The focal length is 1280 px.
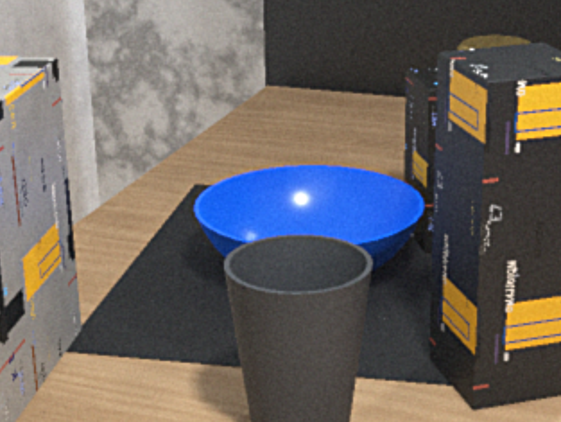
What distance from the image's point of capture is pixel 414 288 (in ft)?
3.03

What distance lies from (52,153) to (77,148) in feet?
2.37

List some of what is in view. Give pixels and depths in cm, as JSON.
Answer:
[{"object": "cup", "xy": [298, 333], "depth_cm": 69.0}]

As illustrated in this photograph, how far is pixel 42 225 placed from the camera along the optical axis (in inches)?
30.99

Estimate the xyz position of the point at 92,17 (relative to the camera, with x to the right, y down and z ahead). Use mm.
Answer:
(-376, -386, 2568)

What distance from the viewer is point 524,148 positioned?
707mm

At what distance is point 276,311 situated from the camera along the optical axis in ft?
2.25

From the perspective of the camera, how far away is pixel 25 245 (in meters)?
0.76

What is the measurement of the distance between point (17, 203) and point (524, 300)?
30.0 centimetres

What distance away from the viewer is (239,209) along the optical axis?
99.5 cm

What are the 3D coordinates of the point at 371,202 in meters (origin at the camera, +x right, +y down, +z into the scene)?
(0.071, -0.007, 0.998)

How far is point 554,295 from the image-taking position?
2.450ft

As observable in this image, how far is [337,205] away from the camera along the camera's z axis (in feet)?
3.32
